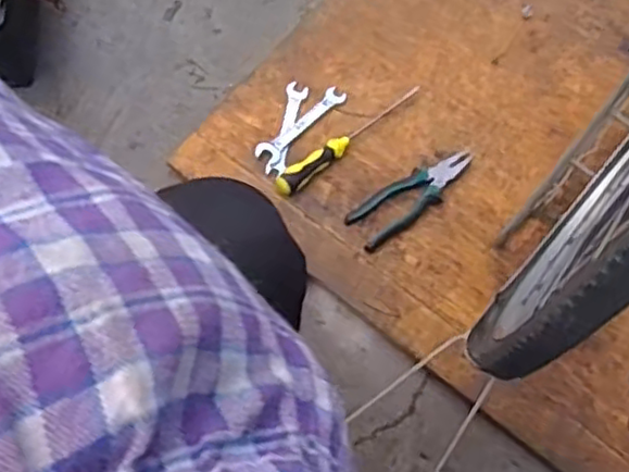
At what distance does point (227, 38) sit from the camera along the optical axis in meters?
1.059

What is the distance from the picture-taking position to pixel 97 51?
1046 mm

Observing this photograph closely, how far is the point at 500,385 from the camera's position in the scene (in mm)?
910

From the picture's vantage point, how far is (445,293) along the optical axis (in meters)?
0.939

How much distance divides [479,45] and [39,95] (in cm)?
63.9

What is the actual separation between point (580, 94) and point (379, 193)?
0.343 m

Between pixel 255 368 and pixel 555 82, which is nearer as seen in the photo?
pixel 255 368

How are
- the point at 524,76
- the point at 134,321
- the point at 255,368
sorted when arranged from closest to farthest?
1. the point at 134,321
2. the point at 255,368
3. the point at 524,76

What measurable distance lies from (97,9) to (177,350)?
42.65 inches

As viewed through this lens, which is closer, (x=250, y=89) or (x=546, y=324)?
(x=546, y=324)

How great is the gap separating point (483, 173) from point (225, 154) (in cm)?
35.3

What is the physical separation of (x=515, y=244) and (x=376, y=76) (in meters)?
0.304

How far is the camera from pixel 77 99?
102.8 cm

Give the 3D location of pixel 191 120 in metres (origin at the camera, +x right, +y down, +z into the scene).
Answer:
(-0.176, -0.166, 1.025)

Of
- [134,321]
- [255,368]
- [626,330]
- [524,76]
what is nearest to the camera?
[134,321]

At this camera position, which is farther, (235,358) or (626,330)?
(626,330)

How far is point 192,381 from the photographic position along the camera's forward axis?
0.095 meters

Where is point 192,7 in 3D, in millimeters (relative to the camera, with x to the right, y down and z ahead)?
(-183, -345, 1078)

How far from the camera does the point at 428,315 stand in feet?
3.048

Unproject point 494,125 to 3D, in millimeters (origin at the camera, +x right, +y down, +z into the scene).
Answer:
(250, -153, 1013)

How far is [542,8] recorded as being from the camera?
108.2 cm

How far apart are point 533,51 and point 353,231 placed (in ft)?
1.270

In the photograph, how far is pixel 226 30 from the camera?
3.488 feet
